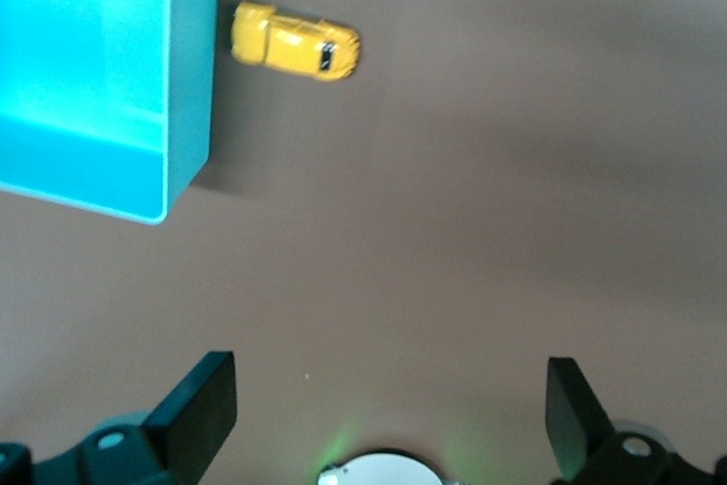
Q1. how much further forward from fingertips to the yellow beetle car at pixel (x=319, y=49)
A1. 28.3 centimeters

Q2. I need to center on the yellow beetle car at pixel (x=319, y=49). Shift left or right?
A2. left

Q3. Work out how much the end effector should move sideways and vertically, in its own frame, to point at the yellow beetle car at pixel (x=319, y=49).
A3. 7.7 centimeters to the left, 15.0 centimeters up

